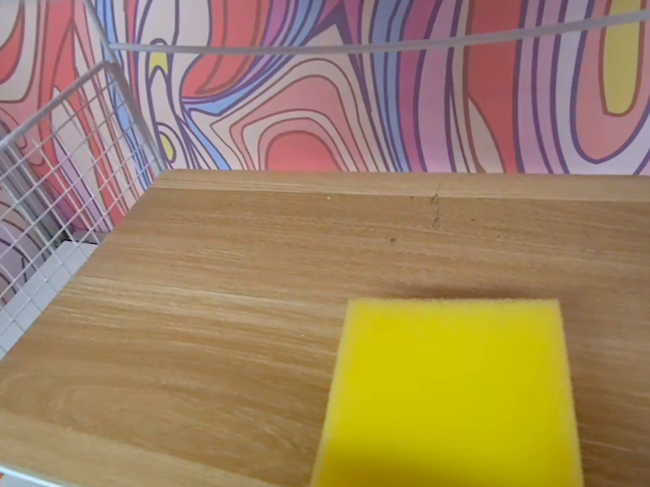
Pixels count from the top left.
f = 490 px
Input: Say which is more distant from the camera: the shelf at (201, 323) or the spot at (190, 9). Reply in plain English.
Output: Between the shelf at (201, 323) and the spot at (190, 9), the greater distance from the camera belongs to the spot at (190, 9).
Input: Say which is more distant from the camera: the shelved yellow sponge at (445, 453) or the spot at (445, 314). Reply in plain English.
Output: Between the shelved yellow sponge at (445, 453) and the spot at (445, 314), the greater distance from the camera belongs to the spot at (445, 314).
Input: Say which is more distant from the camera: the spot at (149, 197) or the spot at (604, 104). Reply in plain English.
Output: Between the spot at (149, 197) and the spot at (604, 104), the greater distance from the camera belongs to the spot at (604, 104).
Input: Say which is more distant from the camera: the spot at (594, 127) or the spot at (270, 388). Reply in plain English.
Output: Between the spot at (594, 127) and the spot at (270, 388), the greater distance from the camera belongs to the spot at (594, 127).
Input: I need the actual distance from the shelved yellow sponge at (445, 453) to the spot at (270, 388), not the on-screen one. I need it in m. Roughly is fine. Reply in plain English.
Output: The actual distance between the shelved yellow sponge at (445, 453) and the spot at (270, 388) is close to 0.08 m.
